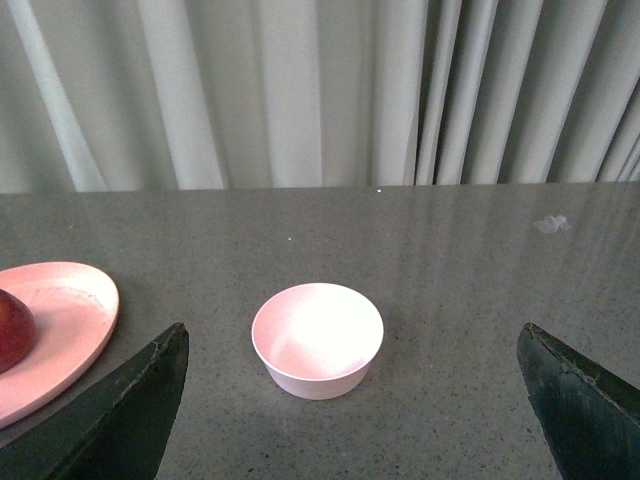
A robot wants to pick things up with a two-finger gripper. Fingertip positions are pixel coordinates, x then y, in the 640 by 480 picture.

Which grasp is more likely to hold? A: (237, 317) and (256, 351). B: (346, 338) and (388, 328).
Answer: B

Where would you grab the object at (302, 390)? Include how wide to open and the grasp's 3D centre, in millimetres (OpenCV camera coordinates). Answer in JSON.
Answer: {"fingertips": [[340, 336], [391, 325]], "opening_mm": 54, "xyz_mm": [46, 86, 397]}

